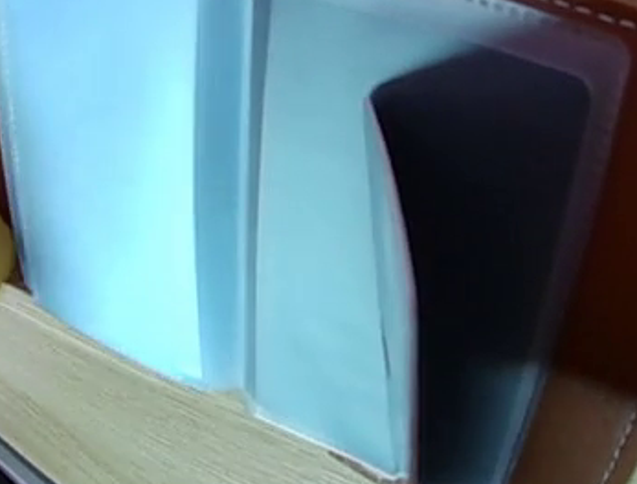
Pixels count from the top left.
> Along the optical axis, what's the offset from pixel <347, 101> to pixel <171, 332>? A rough figure will do.
2 inches
> Could you check if pixel <197, 74> is closer to the camera than 8 inches?
yes
> What's the camera's distance to pixel <469, 420>? A rough figure will do.
5 inches
